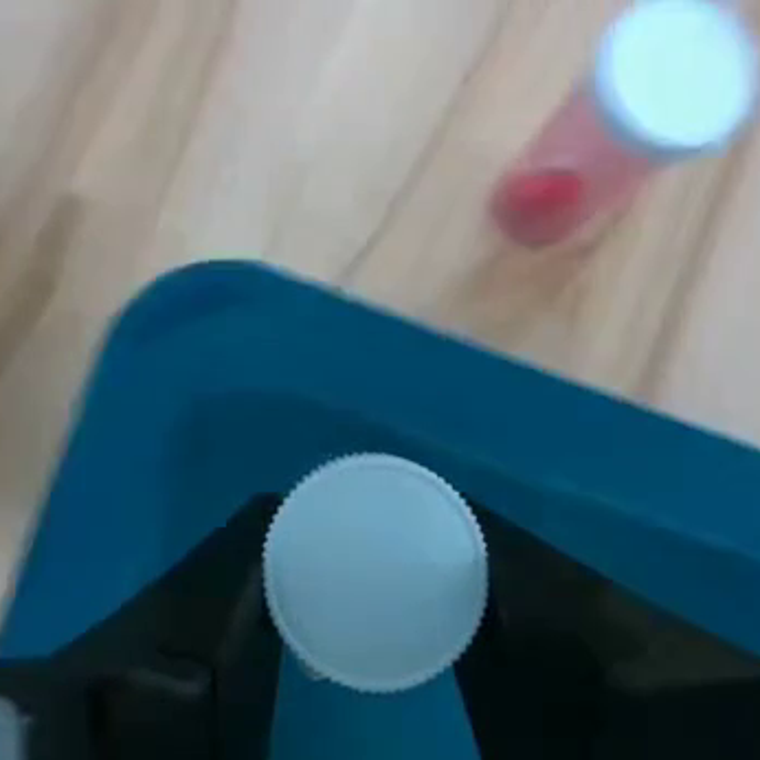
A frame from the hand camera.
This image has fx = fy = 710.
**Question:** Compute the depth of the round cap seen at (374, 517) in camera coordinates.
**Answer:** 81 mm or so.

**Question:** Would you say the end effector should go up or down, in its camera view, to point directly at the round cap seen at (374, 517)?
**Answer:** Shift up, then it points at the round cap seen at (374, 517).

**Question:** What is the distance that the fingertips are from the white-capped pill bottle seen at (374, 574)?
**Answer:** It's 30 mm.

